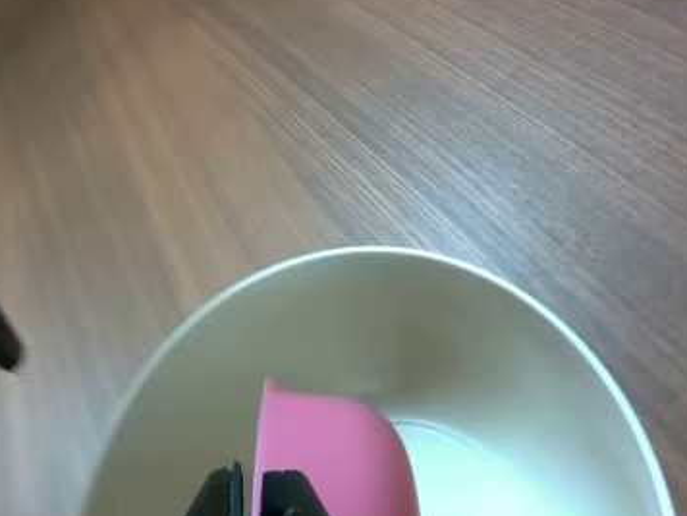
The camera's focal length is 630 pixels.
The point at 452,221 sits 313 millimeters from the camera.
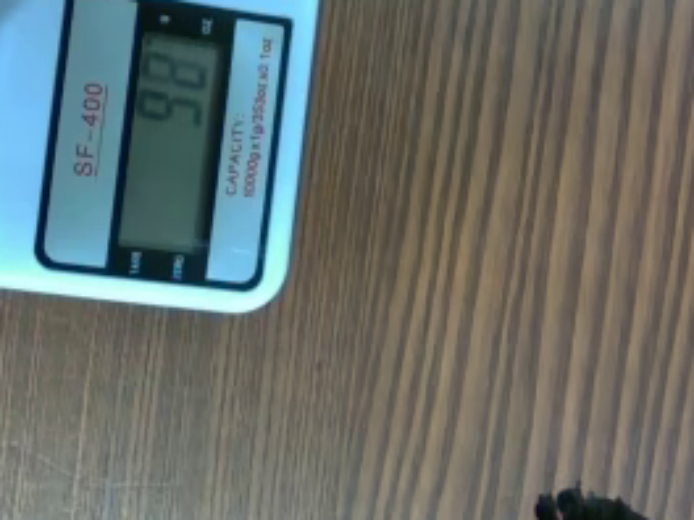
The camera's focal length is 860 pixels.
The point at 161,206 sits 200 millimeters from the camera.
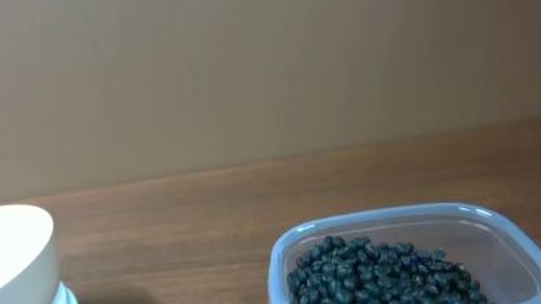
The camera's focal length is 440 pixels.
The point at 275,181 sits 570 millimeters from the camera.
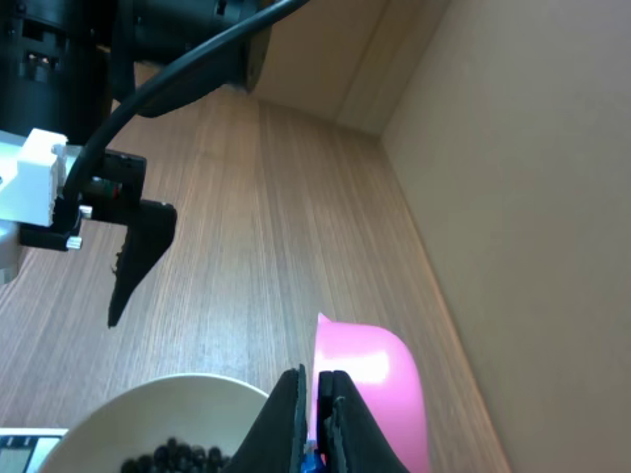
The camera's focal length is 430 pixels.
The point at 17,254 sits 155 millimeters from the camera.
